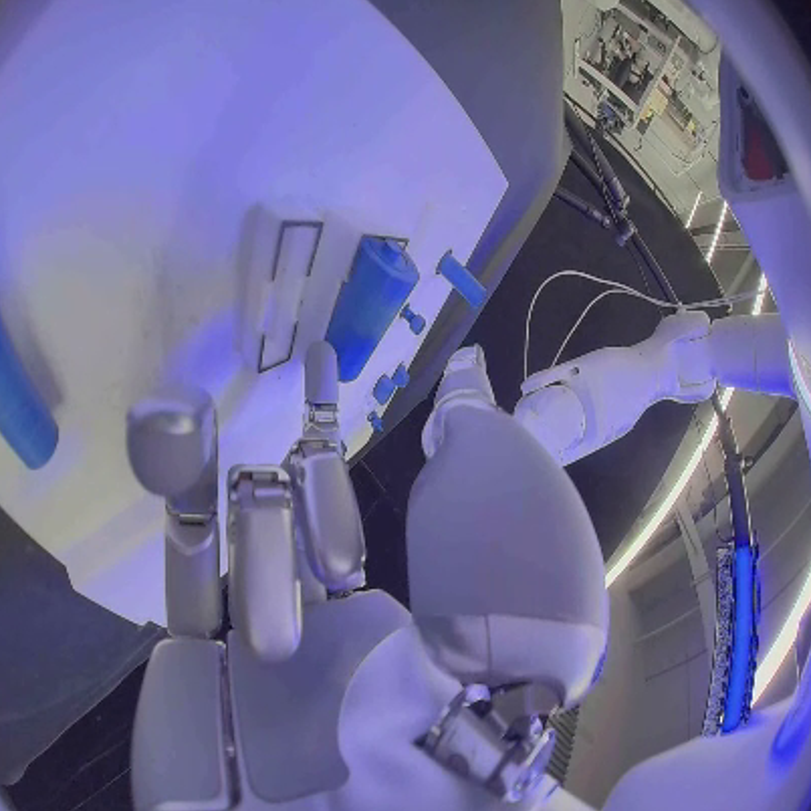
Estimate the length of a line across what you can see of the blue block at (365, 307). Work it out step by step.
Physical size ≈ 2.7 cm
Edges: (339, 296), (395, 320)
Size in the image = sqrt((395 - 339)^2 + (320 - 296)^2) = 61 px
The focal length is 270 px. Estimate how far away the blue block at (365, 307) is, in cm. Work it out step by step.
Depth = focal length * physical size / size in the image = 270 * 2.7 / 61 = 12.0 cm
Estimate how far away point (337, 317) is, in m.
0.122
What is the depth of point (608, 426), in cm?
28.5
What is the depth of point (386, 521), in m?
1.013
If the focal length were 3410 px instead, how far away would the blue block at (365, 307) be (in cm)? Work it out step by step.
Depth = focal length * physical size / size in the image = 3410 * 2.7 / 61 = 150.9 cm
